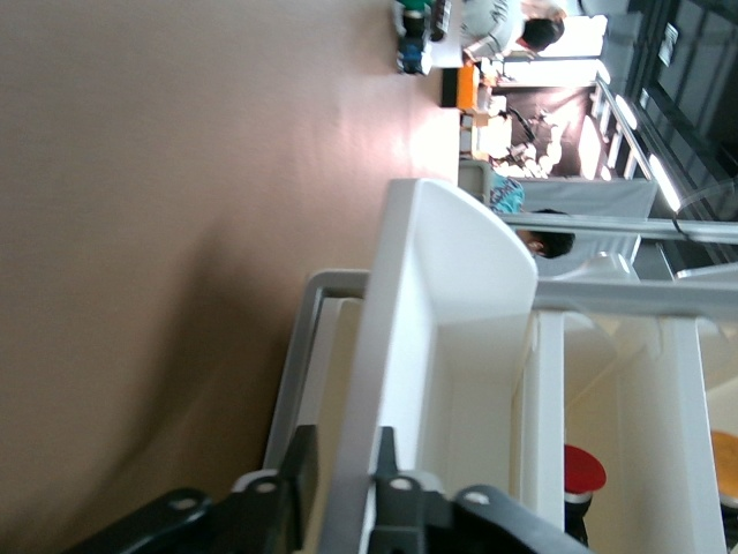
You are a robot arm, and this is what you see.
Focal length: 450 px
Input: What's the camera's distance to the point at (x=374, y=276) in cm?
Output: 14.9 cm
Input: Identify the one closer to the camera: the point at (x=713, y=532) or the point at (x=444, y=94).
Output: The point at (x=713, y=532)
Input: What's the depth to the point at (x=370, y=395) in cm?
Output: 12.9 cm
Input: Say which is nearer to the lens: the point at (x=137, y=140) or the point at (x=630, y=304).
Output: The point at (x=137, y=140)
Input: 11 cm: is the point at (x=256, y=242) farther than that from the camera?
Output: Yep
